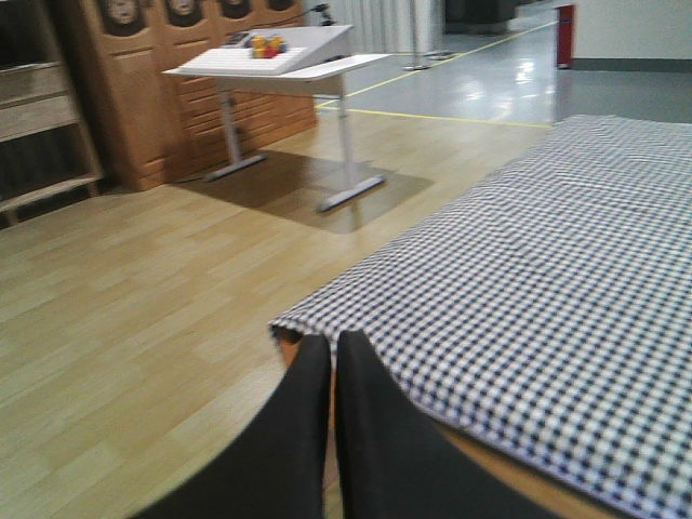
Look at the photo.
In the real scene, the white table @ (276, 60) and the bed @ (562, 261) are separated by 6.6 feet, point to point.
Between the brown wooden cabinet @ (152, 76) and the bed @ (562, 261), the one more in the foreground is the bed.
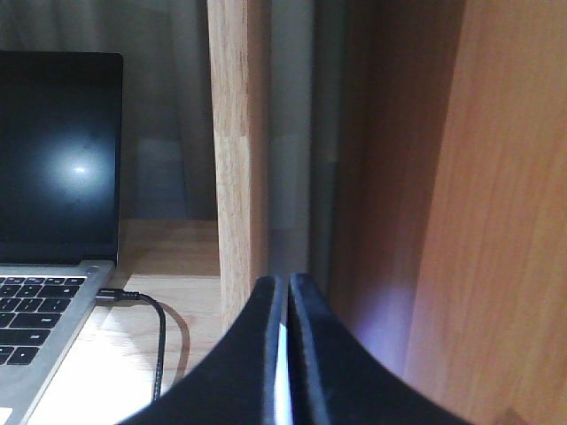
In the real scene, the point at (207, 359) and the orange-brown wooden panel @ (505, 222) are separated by 0.8 feet, point to point.
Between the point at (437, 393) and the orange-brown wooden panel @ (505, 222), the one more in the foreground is the orange-brown wooden panel @ (505, 222).
